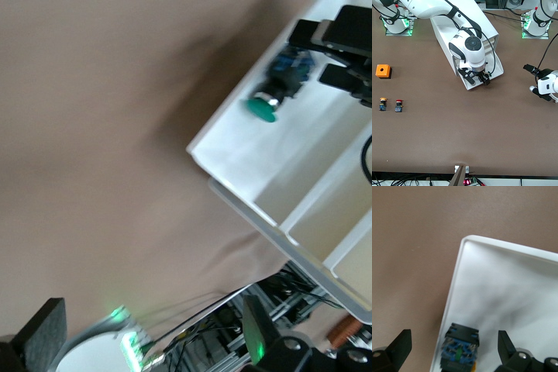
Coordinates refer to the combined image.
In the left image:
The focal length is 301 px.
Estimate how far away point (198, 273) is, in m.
0.637
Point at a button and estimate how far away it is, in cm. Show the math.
Position in the image: (278, 81)
Edges: (266, 71), (294, 94)
Span in pixels = sqrt((294 - 266)^2 + (94 - 71)^2) = 36 px
Real span: about 4.2 cm
Depth = focal length * real span / span in pixels = 301 * 4.2 / 36 = 35.1 cm
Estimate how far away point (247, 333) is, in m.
0.140
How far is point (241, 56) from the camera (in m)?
0.388
